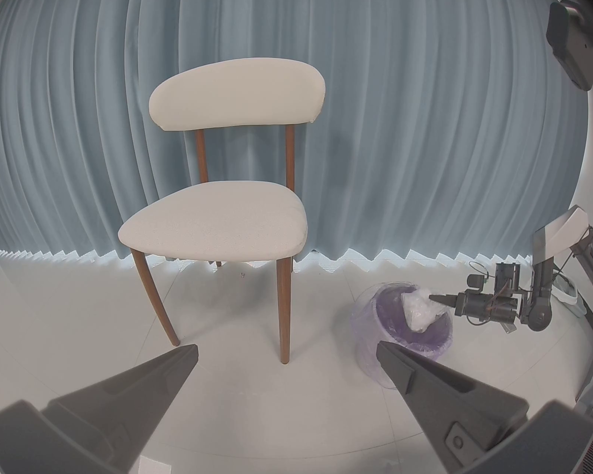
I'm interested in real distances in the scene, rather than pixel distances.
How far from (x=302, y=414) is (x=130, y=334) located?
0.75 meters

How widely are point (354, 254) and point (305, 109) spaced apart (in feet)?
2.47

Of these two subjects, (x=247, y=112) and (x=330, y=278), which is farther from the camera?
(x=330, y=278)

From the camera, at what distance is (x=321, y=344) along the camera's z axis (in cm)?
62.6

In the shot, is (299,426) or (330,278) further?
(330,278)

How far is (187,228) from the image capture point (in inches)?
13.76

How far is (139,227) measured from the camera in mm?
337

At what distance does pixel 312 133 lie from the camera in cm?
66.8

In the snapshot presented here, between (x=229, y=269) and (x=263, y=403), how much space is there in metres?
0.66

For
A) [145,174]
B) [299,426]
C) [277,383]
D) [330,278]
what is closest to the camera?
[299,426]

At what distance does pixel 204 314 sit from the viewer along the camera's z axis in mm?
715

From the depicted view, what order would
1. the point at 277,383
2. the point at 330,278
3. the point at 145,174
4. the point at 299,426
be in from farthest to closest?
the point at 330,278 → the point at 145,174 → the point at 277,383 → the point at 299,426

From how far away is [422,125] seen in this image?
66.2 centimetres

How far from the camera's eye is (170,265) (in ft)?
3.17

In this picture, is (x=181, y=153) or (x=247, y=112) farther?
(x=181, y=153)

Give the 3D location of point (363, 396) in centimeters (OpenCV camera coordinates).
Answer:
(21.3, 48.2, 46.2)

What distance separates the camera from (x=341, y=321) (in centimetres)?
71.3

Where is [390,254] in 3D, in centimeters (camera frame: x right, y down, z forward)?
(52.4, 9.1, 102.0)

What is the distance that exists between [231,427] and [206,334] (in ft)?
1.15

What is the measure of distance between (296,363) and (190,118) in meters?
0.84

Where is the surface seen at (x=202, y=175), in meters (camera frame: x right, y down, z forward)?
(-0.352, -0.238, 0.669)

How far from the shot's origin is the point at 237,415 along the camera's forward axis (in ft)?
1.34

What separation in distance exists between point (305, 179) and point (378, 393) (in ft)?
2.62
